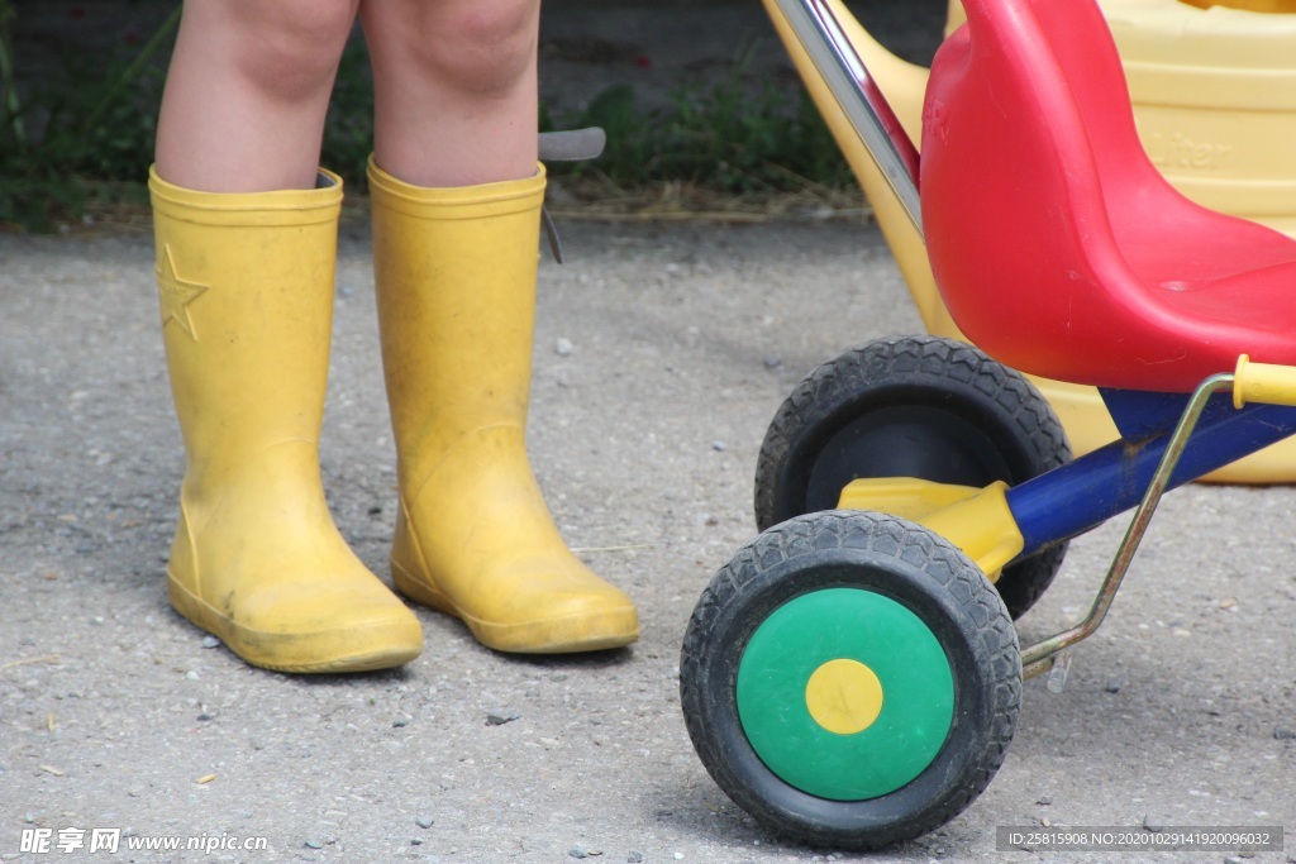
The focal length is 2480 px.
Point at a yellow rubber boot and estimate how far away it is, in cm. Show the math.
Location: (262, 432)
Endpoints: (223, 195), (298, 668)
Span in the image = sqrt((298 - 223)^2 + (668 - 195)^2) = 479 px
True span: about 25.4 cm
Distance = focal length * true span / span in the image = 2480 * 25.4 / 479 = 131.5 cm
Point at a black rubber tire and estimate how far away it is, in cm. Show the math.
Location: (894, 578)
Endpoints: (701, 596), (1008, 744)
Span in the image = sqrt((1008 - 701)^2 + (744 - 596)^2) = 341 px
True span: about 15.5 cm
Distance = focal length * true span / span in the image = 2480 * 15.5 / 341 = 112.7 cm
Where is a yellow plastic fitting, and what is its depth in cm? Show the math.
Location: (947, 515)
Endpoints: (851, 482), (1024, 540)
Span in the image = sqrt((1024 - 851)^2 + (540 - 482)^2) = 182 px
True span: about 9.0 cm
Distance = focal length * true span / span in the image = 2480 * 9.0 / 182 = 122.6 cm
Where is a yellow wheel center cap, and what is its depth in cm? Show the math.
Location: (844, 696)
Endpoints: (809, 682), (880, 711)
Span in the image = sqrt((880 - 809)^2 + (711 - 682)^2) = 77 px
True span: about 3.5 cm
Distance = focal length * true span / span in the image = 2480 * 3.5 / 77 = 112.7 cm
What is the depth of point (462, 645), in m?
1.370
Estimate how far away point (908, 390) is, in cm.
133.3
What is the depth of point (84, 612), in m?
1.376
